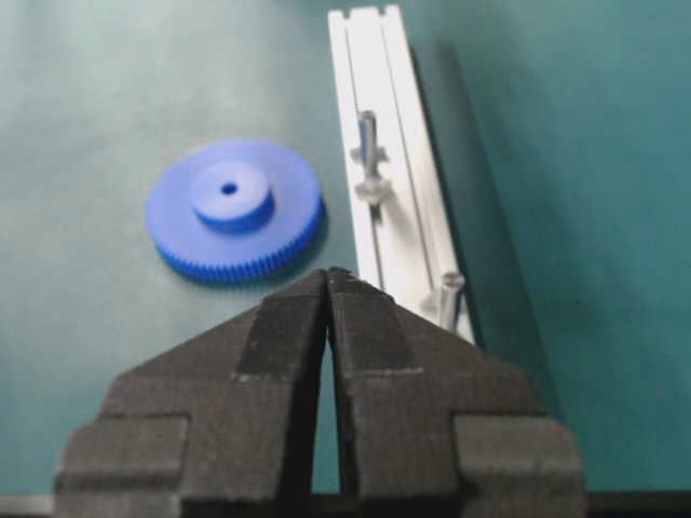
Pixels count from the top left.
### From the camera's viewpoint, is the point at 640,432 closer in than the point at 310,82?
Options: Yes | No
Yes

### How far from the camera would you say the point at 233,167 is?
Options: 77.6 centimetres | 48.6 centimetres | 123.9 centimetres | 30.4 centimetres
48.6 centimetres

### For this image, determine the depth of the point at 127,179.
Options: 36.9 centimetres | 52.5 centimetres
52.5 centimetres

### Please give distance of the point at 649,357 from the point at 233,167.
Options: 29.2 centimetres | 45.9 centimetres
29.2 centimetres

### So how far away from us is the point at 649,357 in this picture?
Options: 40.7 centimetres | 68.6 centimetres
40.7 centimetres

